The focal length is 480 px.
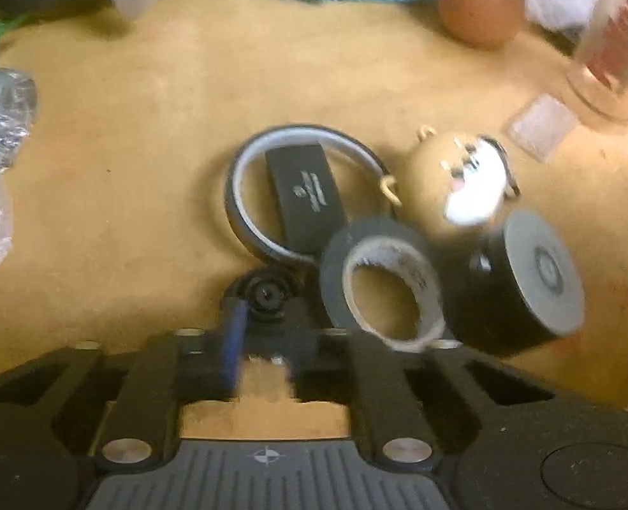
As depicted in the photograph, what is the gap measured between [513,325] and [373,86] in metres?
0.203

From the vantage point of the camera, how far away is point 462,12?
0.332 meters

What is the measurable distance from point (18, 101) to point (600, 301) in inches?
15.37

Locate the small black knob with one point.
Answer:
(266, 296)

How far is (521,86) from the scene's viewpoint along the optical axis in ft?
1.107

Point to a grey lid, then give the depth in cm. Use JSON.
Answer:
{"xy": [547, 270], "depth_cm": 18.6}

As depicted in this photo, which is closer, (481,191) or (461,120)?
(481,191)

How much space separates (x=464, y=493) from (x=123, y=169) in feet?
0.818

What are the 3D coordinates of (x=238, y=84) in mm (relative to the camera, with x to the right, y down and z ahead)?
(-50, -114, 301)

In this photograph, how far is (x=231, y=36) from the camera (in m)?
0.331

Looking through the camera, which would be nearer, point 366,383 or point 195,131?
point 366,383

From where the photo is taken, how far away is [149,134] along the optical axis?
0.881 ft

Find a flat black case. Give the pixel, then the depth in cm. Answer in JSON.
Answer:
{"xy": [307, 195], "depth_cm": 23.5}

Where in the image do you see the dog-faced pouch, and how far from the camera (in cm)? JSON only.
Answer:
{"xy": [461, 179], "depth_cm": 21.4}

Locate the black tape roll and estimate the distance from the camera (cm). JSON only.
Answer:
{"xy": [380, 287], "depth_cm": 22.9}

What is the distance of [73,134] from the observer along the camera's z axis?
0.262 m

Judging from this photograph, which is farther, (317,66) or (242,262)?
(317,66)

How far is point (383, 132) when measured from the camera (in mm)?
289

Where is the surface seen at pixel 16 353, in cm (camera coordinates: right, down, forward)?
(-13.7, 5.0, 18.8)

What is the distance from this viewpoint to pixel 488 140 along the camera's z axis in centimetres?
24.2

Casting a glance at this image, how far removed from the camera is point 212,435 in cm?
18.5

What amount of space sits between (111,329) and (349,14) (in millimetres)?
315
